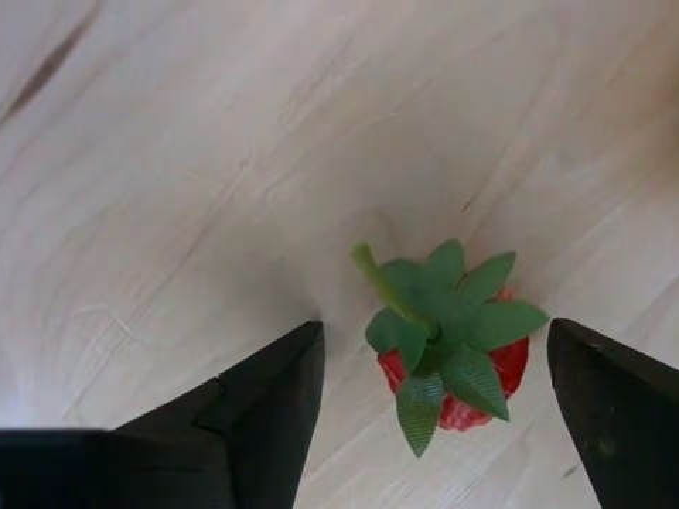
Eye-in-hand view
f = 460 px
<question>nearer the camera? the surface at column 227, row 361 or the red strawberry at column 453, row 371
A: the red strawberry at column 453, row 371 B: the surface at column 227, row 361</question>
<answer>A: the red strawberry at column 453, row 371</answer>
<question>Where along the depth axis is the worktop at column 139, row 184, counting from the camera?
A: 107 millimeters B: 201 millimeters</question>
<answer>A: 107 millimeters</answer>
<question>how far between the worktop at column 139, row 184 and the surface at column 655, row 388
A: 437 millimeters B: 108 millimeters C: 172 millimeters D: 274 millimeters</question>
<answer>B: 108 millimeters</answer>
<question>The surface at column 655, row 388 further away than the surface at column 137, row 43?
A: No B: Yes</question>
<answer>A: No</answer>
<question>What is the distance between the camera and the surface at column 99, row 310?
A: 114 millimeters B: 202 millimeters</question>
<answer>A: 114 millimeters</answer>
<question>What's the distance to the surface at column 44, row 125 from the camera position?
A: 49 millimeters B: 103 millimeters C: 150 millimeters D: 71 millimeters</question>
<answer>B: 103 millimeters</answer>
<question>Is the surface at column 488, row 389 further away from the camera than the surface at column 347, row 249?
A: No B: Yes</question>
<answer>A: No</answer>
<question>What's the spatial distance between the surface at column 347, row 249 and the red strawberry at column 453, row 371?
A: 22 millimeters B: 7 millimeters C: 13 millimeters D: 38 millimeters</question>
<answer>D: 38 millimeters</answer>
